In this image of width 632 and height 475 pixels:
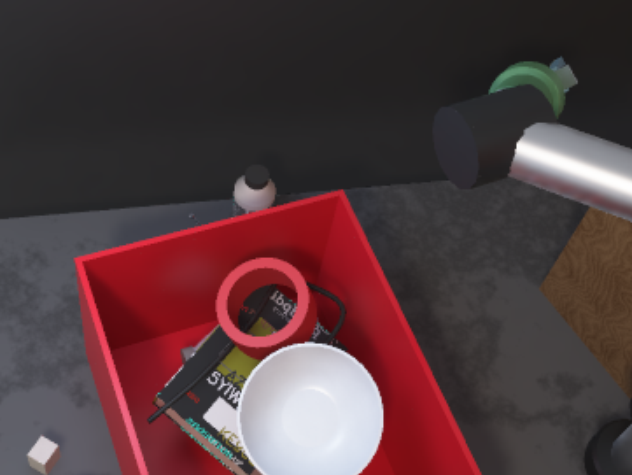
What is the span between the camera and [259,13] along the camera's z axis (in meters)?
1.188

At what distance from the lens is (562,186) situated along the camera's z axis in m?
0.868

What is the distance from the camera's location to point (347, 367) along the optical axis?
1.026 m

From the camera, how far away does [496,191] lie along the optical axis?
1430 mm

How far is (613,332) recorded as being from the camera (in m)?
1.253

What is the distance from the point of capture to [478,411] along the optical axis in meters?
1.246

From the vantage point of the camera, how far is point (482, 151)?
33.71 inches

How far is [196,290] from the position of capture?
46.32 inches
